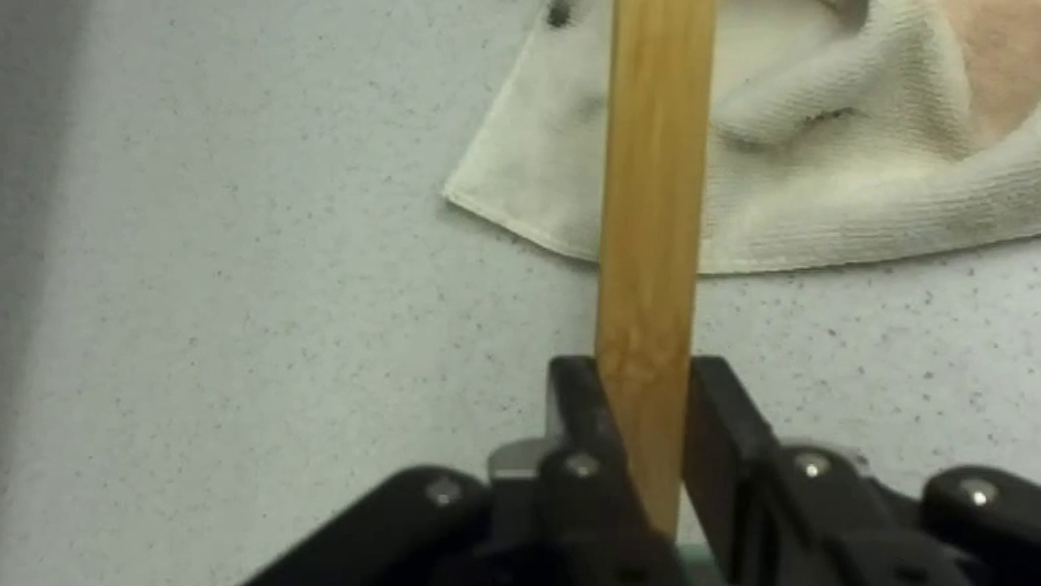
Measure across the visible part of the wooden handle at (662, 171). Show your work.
Actual size ≈ 1.5 cm
Edge pixels: (606, 168), (703, 174)
Size in the image = √((703 - 606)² + (174 - 168)²) = 97 px
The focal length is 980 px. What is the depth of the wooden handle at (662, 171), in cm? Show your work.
Depth = focal length × actual size / size in the image = 980 × 1.5 / 97 = 15.2 cm
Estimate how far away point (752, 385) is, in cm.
30.6
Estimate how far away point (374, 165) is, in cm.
39.3
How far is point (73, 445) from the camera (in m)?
0.449
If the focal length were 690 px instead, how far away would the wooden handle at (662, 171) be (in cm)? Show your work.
Depth = focal length × actual size / size in the image = 690 × 1.5 / 97 = 10.7 cm
